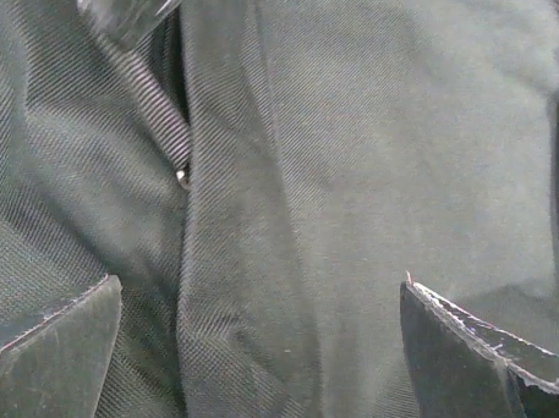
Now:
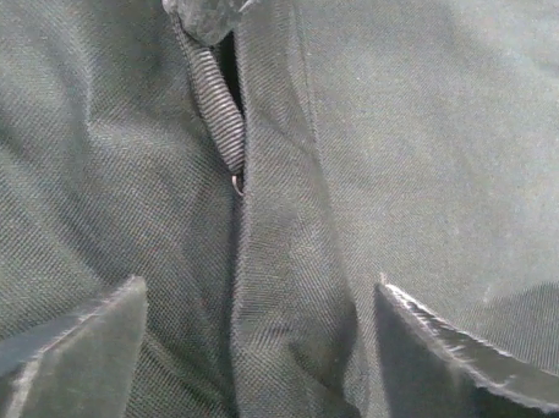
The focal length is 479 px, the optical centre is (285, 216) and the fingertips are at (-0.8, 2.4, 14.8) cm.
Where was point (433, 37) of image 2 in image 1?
[395, 44]
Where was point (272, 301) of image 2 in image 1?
[221, 290]
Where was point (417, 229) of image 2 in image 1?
[378, 228]
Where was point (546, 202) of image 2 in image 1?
[509, 204]
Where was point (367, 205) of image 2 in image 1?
[327, 204]
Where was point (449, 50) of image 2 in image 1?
[411, 57]
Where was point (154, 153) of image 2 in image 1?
[96, 142]
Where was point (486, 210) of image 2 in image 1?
[448, 212]
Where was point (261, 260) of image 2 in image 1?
[209, 249]
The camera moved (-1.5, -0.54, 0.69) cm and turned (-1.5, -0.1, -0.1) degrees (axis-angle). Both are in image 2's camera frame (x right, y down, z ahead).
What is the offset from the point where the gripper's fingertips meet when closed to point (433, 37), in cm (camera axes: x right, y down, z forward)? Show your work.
Same point in image 1: (395, 44)
Lens distortion: small
Corrected for the turn = (395, 44) rotated by (1.5, 0.1, 0.1) degrees = (397, 30)
Disparity in x = 397 - 433 = -36 px
Pixels from centre = 397 - 285 = 112 px
Depth = (focal length × move right - pixels from centre × move ahead) / disparity = (479 × (-1.5) - 112 × 0.69) / (-36) = (-718.5 - 77.28) / (-36) = -795.78 / (-36) = 22.1 cm
Right of the camera ≈ 6.9 cm
Down from the camera ≈ -8.4 cm
Offset = (right, down, depth) - fingertips = (6.9, -8.4, 22.1) - (-0.8, 2.4, 14.8) = (7.7, -10.8, 7.3) cm
Between the fingers? no
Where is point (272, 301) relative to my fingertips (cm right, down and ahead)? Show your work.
Same point in image 1: (221, 290)
Lens distortion: small
Corrected for the turn = (221, 290) rotated by (1.5, 0.1, 0.1) degrees = (222, 277)
Disparity in x = 222 - 272 = -50 px
Pixels from centre = 222 - 285 = -63 px
Depth = (focal length × move right - pixels from centre × move ahead) / disparity = (479 × (-1.5) - (-63) × 0.69) / (-50) = (-718.5 - (-43.47)) / (-50) = -675.03 / (-50) = 13.5 cm
Right of the camera = (x - centre x) × depth / focal length = (272 - 285) × 13.5 / 479 = -0.4 cm
Down from the camera = (y - centre y) × depth / focal length = (301 - 216) × 13.5 / 479 = 2.4 cm
Offset = (right, down, depth) - fingertips = (-0.4, 2.4, 13.5) - (-0.8, 2.4, 14.8) = (0.4, 0.0, -1.3) cm
Between the fingers? maybe
